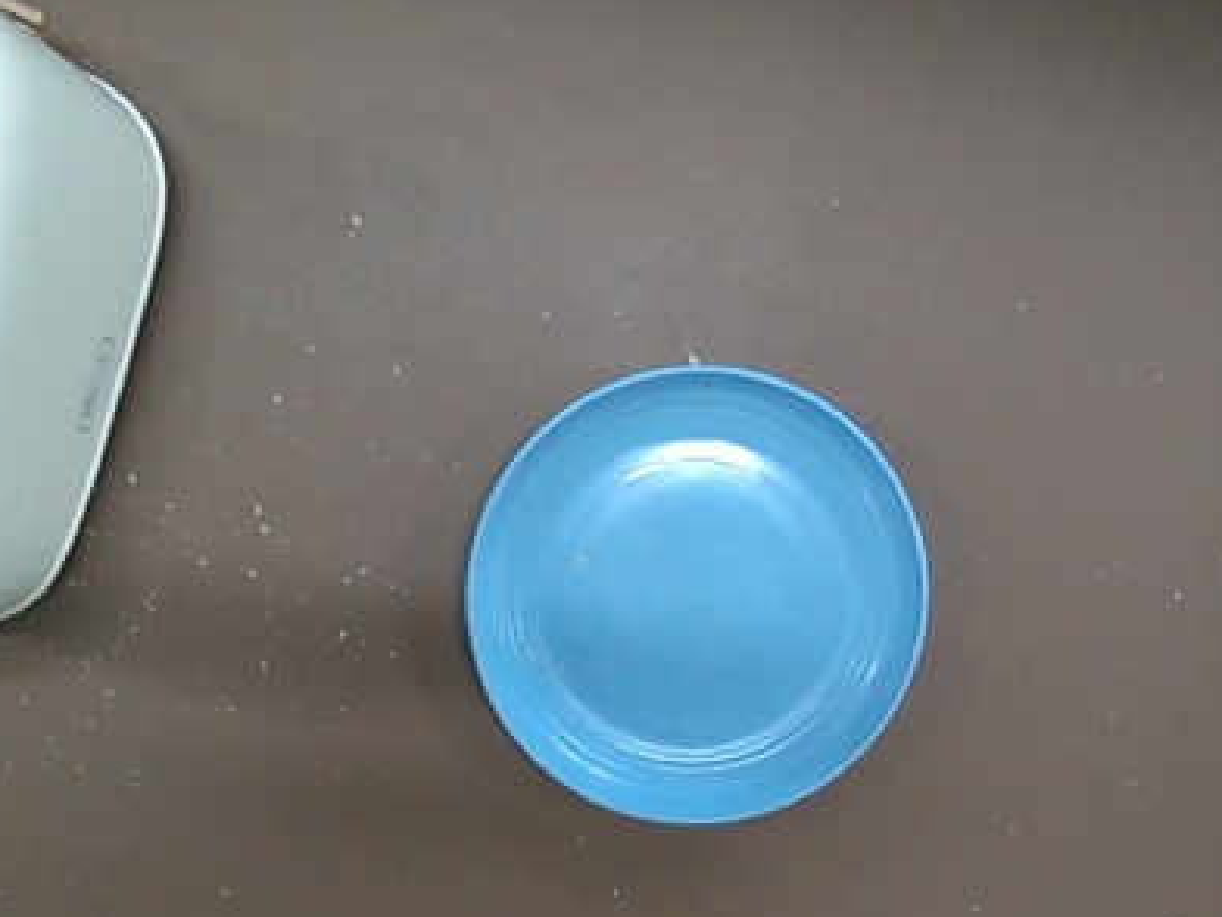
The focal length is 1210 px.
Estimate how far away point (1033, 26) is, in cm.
52.8
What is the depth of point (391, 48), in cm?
50.5
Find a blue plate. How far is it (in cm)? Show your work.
Pixel: (699, 594)
Edge pixels: (466, 595), (930, 595)
Size in the image = 930 − 466 = 464 px
Physical size ≈ 20.0 cm
Depth = focal length × physical size / size in the image = 1210 × 20.0 / 464 = 52.2 cm
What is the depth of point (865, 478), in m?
0.524
